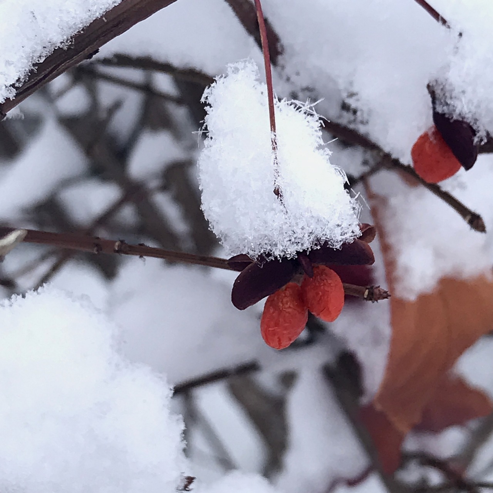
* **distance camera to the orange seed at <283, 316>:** 6.4 cm.
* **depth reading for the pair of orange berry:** 6.4 cm.
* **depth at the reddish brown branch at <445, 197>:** 8.0 cm.
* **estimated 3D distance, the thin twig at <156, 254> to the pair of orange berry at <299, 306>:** 2.0 cm.
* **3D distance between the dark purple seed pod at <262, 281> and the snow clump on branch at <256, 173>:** 1.0 cm.
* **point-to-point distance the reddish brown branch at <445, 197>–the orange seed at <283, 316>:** 3.0 cm.
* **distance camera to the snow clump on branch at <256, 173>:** 6.2 cm.
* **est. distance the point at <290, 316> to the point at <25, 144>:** 4.0 cm.
